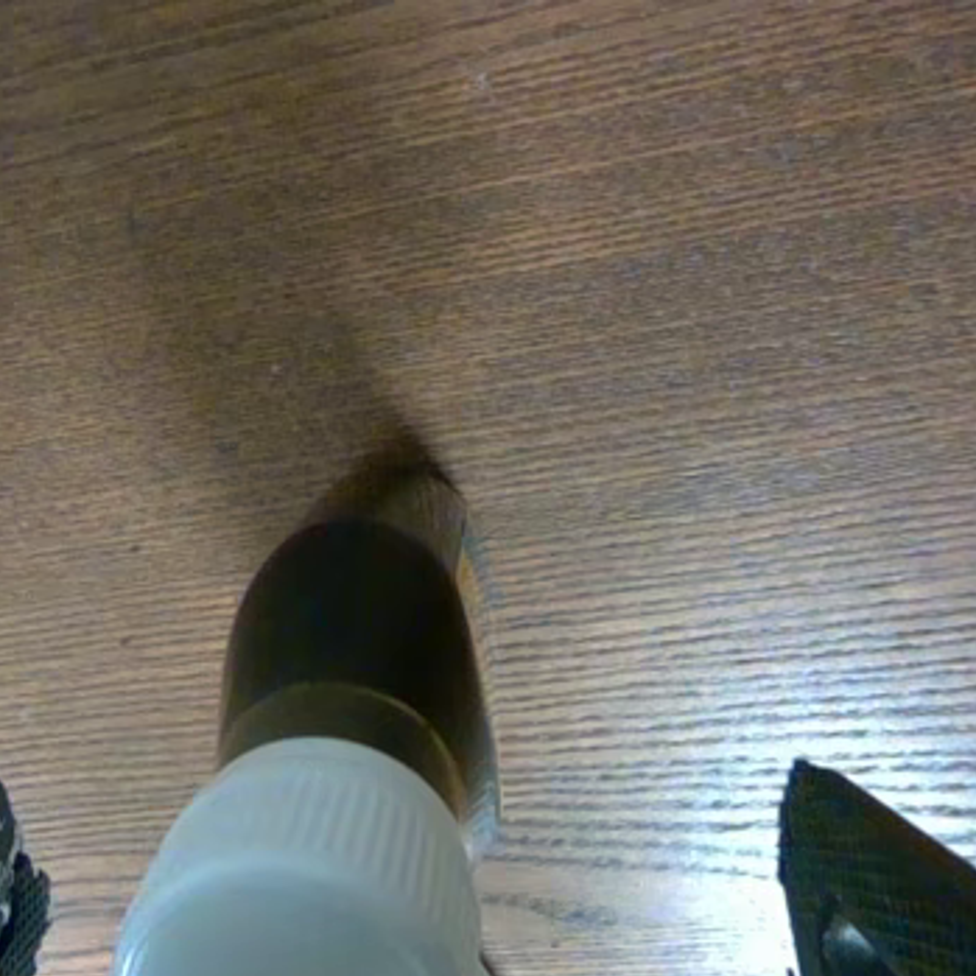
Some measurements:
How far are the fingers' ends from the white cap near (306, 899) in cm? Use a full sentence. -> Measured from the fingertips, the white cap near (306, 899) is 2.7cm away.
